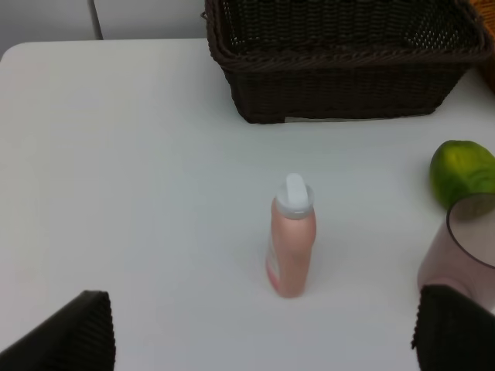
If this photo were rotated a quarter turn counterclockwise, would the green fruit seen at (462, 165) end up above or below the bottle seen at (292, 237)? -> above
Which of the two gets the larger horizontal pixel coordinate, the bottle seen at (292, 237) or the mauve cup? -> the mauve cup
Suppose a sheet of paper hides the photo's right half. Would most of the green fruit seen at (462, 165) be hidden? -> yes
